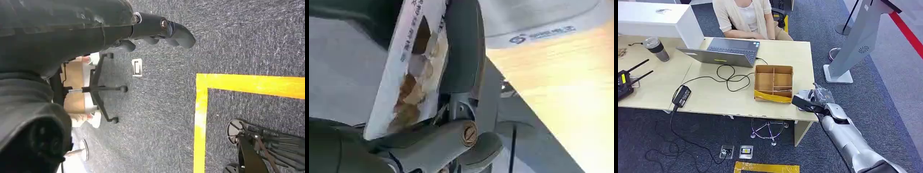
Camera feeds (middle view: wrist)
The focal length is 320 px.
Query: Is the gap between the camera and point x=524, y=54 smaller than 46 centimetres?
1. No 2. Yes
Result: 2
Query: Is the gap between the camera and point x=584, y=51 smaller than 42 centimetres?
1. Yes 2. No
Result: 1
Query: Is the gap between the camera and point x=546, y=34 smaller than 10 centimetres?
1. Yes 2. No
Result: 2
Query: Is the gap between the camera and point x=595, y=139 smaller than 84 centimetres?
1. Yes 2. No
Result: 1
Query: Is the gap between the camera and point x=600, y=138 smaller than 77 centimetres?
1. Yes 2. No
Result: 1
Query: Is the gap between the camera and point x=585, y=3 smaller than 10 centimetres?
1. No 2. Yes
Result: 1
